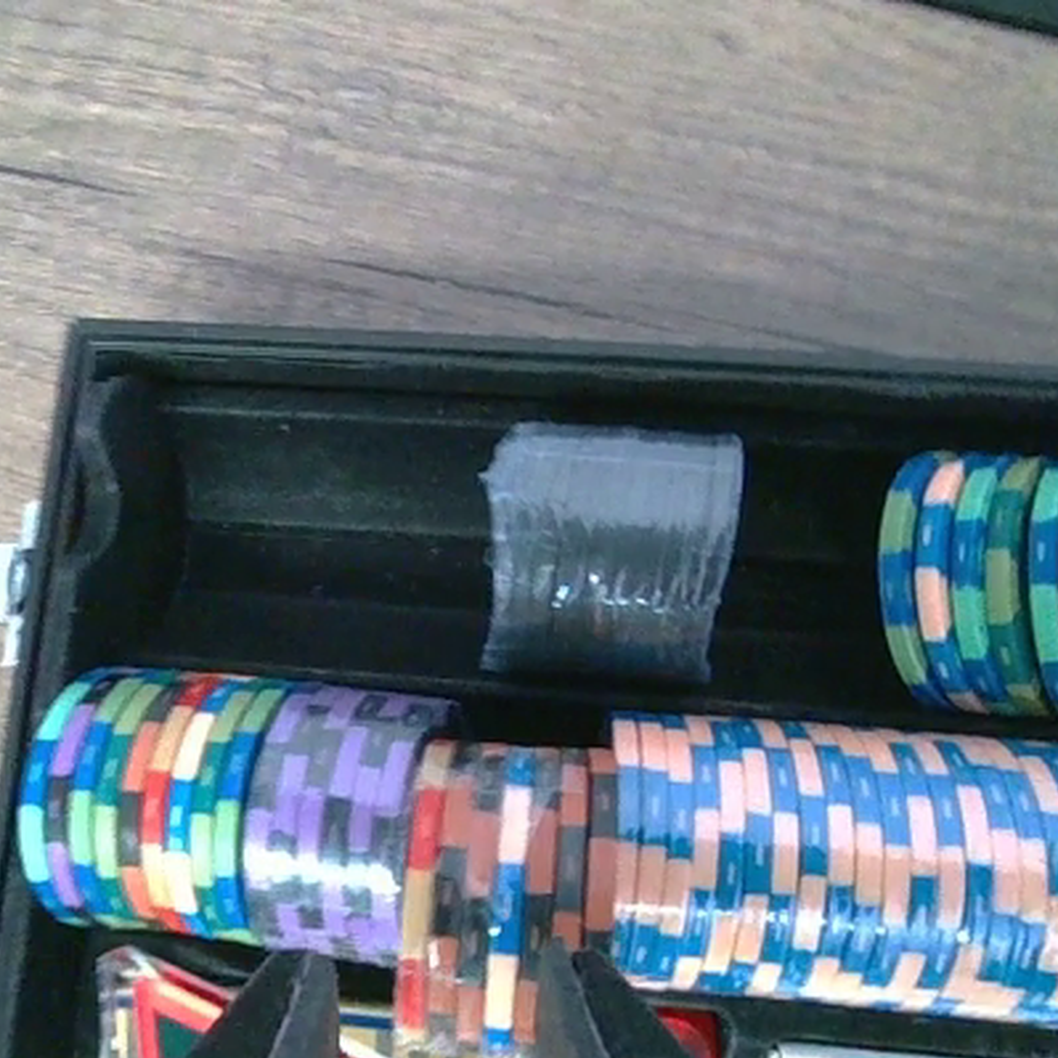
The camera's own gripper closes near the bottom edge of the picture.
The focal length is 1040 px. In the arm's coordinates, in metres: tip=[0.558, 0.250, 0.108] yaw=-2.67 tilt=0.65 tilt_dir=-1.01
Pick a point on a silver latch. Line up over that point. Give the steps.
Silver latch: pixel (3, 584)
Spot straight below the gripper: (453, 973)
Error right in the picture ≈ -0.073 m
Error up in the picture ≈ 0.055 m
Picture right, in the arm's axes = (cos(yaw), sin(yaw)) = (cos(-2.67), sin(-2.67)) = (-0.891, -0.454)
Picture up, in the arm's axes = (-sin(yaw), cos(yaw)) = (0.454, -0.891)
Move = error right × picture right + error up × picture up = -0.073 × (-0.891, -0.454) + 0.055 × (0.454, -0.891) = (0.090, -0.016) m
Goal = tip + move = (0.558, 0.250) + (0.090, -0.016) = (0.648, 0.234) m
Distance to move = √(0.090² + (-0.016)²) = 0.091 m
Lined up to begin with (within 0.02 m)? 0.091 ≥ 0.02, so no
